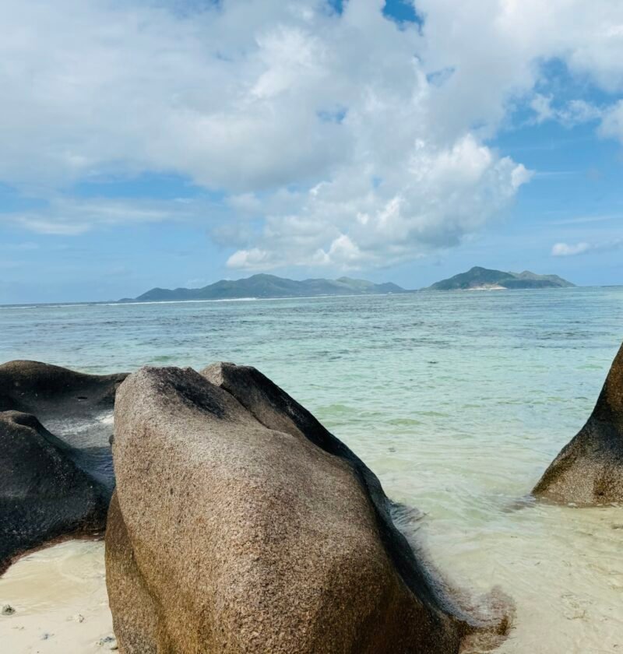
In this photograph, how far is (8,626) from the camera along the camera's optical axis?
4078mm

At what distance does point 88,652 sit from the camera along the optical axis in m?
3.71

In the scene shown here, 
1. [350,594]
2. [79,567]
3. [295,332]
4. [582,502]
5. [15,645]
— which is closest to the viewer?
[350,594]

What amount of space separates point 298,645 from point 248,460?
0.93 metres

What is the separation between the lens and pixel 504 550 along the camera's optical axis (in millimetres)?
5246

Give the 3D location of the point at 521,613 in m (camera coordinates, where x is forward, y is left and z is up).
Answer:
(4.18, -1.39, -1.89)

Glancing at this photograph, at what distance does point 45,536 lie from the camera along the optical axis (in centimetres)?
534

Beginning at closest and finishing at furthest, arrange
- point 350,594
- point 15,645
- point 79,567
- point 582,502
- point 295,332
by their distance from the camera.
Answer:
1. point 350,594
2. point 15,645
3. point 79,567
4. point 582,502
5. point 295,332

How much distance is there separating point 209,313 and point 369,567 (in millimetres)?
63021

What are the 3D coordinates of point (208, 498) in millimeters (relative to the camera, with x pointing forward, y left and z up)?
(3057, 499, -831)

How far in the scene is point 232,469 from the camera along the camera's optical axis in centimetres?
314

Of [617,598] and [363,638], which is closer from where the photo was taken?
[363,638]

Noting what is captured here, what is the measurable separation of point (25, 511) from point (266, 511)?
3.35 m

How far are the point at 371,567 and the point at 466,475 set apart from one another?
4.67 metres

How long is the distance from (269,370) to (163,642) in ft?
45.4

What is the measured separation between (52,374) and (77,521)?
118 inches

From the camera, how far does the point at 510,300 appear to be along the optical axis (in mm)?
75875

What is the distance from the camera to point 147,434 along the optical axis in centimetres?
363

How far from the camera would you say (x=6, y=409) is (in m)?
7.40

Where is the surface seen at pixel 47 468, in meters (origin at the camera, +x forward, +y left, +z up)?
(5.54, 2.32, -1.24)

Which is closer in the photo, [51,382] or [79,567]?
[79,567]

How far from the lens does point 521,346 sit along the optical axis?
68.1 feet

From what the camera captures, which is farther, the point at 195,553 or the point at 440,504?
the point at 440,504
